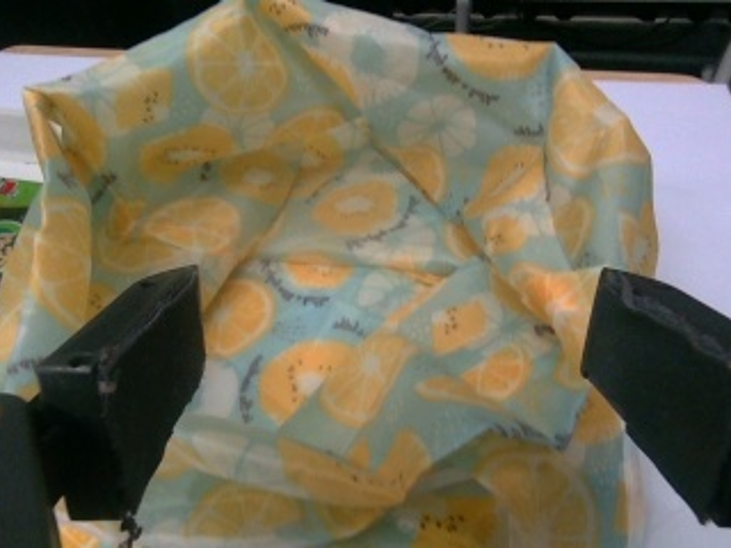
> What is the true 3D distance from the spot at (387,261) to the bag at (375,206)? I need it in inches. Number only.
1.5
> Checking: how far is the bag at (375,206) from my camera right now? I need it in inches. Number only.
10.7
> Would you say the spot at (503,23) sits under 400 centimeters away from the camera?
yes
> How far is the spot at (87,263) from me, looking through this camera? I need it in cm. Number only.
15.7
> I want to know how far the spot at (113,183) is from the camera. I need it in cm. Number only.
22.3
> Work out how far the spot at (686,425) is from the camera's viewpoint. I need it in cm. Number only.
7.2
